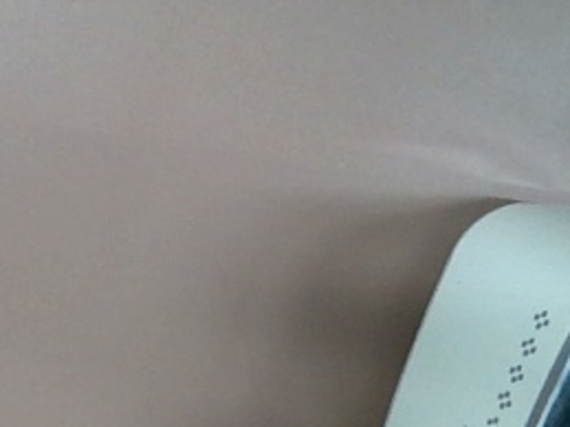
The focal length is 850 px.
<question>how far away is the surface at (x=300, y=135) from the camera in this shot
(Unit: millimetres) No need to be exact. Say it as you would aloud.</question>
<answer>five hundred thirteen millimetres</answer>
<question>How far back from the lens is the surface at (x=518, y=199) in millimetres? No need to be exact. Say it as you would aloud.</question>
<answer>five hundred forty millimetres</answer>
<question>please estimate depth for the surface at (x=113, y=252)
(Unit: millimetres) No need to be exact. Say it as you would aloud.</question>
<answer>five hundred five millimetres</answer>
<question>Depth to the surface at (x=384, y=267), please. (Unit: millimetres) No need to be exact. Say it as you would aloud.</question>
<answer>five hundred thirty-three millimetres</answer>
<question>How far do you reckon the surface at (x=423, y=190) is from the surface at (x=16, y=366) in millimetres? No need to be exact. Say it as you would aloud.</question>
<answer>two hundred sixty-eight millimetres</answer>
<question>Find the distance between the surface at (x=423, y=190) and the camera. (Unit: millimetres) No need to be exact. Say it as you would aloud.</question>
<answer>five hundred thirty millimetres</answer>
